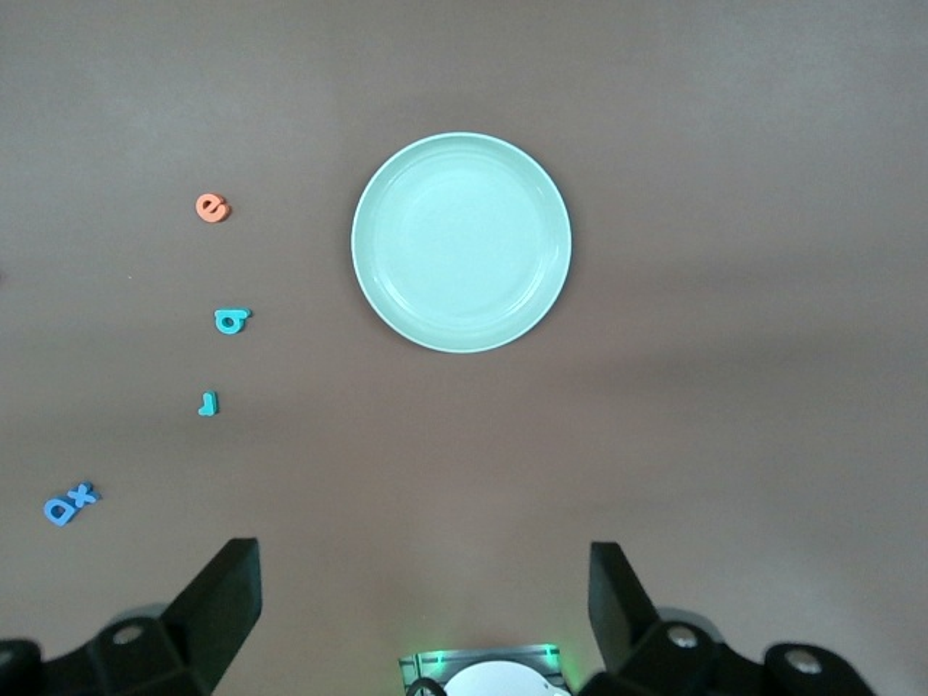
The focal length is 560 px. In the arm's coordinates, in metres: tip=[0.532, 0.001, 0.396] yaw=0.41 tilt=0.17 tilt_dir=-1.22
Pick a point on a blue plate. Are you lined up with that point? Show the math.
Blue plate: pixel (461, 225)
Where the gripper would land: (455, 296)
Offset right in the image ~ 0.006 m
Offset up in the image ~ 0.067 m
Image right, in the arm's axes = (cos(yaw), sin(yaw)) = (cos(0.41), sin(0.41)) = (0.917, 0.399)
Image up, in the arm's axes = (-sin(yaw), cos(yaw)) = (-0.399, 0.917)
Move = offset right * image right + offset up * image up = 0.006 * (0.917, 0.399) + 0.067 * (-0.399, 0.917) = (-0.021, 0.064) m
Target = tip + move = (0.532, 0.001) + (-0.021, 0.064) = (0.511, 0.065) m
Length of the move = sqrt((-0.021)**2 + 0.064**2) = 0.067 m
Lined up (within 0.02 m)? 0.067 >= 0.02, so no
